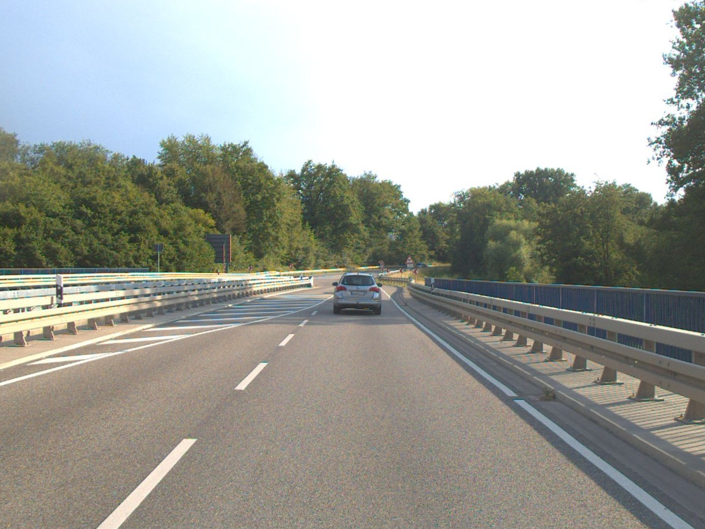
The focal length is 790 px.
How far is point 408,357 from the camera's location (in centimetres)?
1454

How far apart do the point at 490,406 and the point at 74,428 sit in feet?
14.8

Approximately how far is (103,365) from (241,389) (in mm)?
3443

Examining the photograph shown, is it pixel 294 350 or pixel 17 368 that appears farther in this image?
pixel 294 350

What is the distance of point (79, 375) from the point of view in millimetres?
11514

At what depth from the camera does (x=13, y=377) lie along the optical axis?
37.1 feet

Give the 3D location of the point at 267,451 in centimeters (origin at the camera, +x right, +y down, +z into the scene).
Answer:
(-72, 151, 672)

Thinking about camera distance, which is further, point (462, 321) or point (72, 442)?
point (462, 321)

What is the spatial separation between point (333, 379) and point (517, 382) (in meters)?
2.61

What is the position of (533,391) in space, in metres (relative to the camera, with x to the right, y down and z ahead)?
(2.35, 1.57, 10.28)

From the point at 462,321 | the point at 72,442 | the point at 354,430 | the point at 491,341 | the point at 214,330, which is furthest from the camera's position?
the point at 462,321

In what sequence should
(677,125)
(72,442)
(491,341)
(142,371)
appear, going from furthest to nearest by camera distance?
1. (677,125)
2. (491,341)
3. (142,371)
4. (72,442)

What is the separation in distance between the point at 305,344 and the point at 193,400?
7.43 m

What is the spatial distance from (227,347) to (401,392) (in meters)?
6.49

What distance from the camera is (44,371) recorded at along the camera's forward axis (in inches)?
464

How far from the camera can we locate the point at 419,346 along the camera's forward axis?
16.9 m

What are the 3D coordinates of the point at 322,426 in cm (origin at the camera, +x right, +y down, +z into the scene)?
(-30, 153, 785)

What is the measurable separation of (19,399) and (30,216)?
227ft

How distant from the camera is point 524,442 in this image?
7190 mm

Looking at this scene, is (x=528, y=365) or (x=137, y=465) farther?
(x=528, y=365)

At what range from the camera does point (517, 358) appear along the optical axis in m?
13.4

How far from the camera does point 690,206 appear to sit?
4529cm

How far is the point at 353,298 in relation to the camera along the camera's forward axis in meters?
28.1
